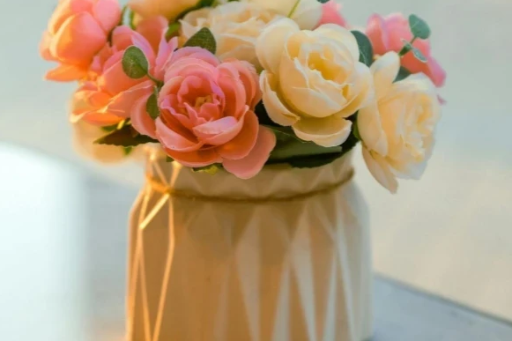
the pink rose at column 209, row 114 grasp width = 6 centimetres.
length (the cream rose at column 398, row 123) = 6 centimetres.
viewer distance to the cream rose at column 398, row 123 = 62 centimetres.
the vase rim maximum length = 10 centimetres.
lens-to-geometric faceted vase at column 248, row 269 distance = 65 centimetres.
